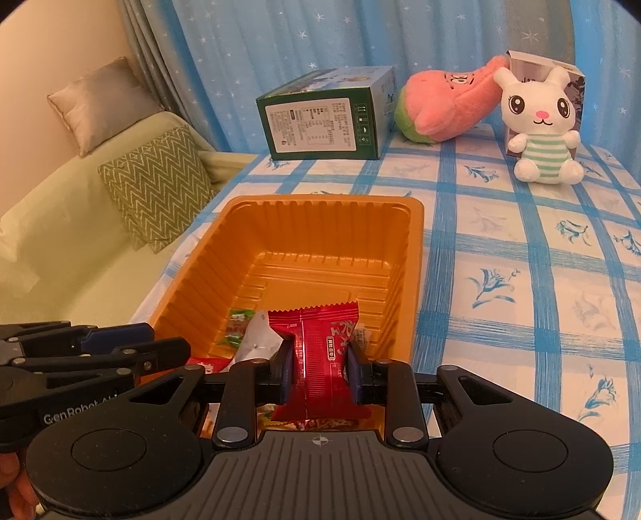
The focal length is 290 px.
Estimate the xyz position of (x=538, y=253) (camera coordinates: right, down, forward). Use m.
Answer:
(0.249, -0.027, 0.274)

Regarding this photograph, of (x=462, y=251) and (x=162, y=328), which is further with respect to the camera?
(x=462, y=251)

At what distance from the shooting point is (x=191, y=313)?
265 millimetres

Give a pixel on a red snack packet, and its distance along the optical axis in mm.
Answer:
(325, 344), 136 mm

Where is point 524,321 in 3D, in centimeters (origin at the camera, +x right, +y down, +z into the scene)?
(19.1, 4.2, 23.1)

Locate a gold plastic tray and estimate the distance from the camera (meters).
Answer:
(321, 201), 0.299 meters

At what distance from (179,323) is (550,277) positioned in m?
0.377

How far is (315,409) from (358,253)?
0.712 ft

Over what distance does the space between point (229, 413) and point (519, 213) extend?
396mm

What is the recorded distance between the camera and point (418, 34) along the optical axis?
0.521m

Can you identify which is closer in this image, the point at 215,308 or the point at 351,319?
the point at 351,319

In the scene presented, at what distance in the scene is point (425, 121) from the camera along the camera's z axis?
39.9cm

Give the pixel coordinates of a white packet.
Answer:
(259, 340)

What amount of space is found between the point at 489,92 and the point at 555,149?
0.150 m

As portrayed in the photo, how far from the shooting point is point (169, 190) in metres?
1.003

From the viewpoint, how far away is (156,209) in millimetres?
981

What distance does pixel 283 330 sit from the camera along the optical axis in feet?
0.470

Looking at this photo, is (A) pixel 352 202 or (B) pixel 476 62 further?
(B) pixel 476 62

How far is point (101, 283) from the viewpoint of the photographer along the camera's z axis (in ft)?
3.189

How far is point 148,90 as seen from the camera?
1.062 meters
